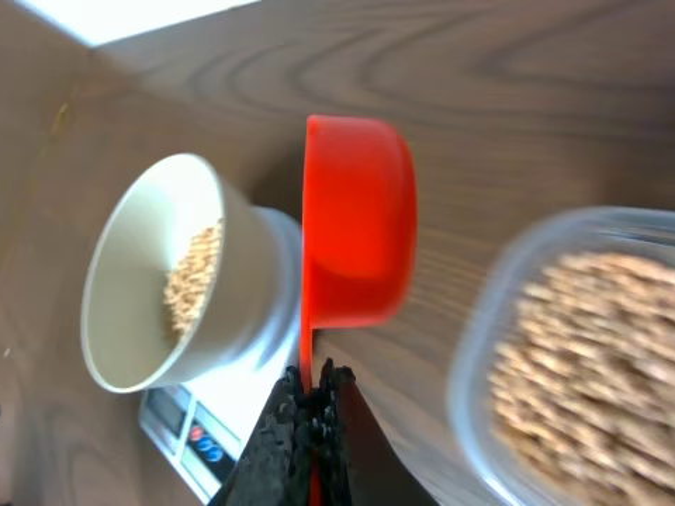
Depth to the spot at (411, 52), please. Measure in millimeters.
Roughly 351 millimetres.
Camera distance of the spot at (537, 314), in millimeters?
I'd say 187 millimetres.
Compute the depth of the spot at (142, 34) in camera coordinates. Measure in millimeters.
Approximately 745 millimetres.
Which one's further back, the spot at (273, 425) or the spot at (515, 231)?
The spot at (515, 231) sits farther back.
At what distance from the camera does the spot at (544, 89) appear, in millimeters?
About 278 millimetres from the camera.
For this image, is the spot at (7, 370) less than 1000 millimetres away from the camera? True or false?
True
Could you tell me how far apart the spot at (273, 425) and the spot at (142, 34) really are, in millimeters?
About 842 millimetres apart.
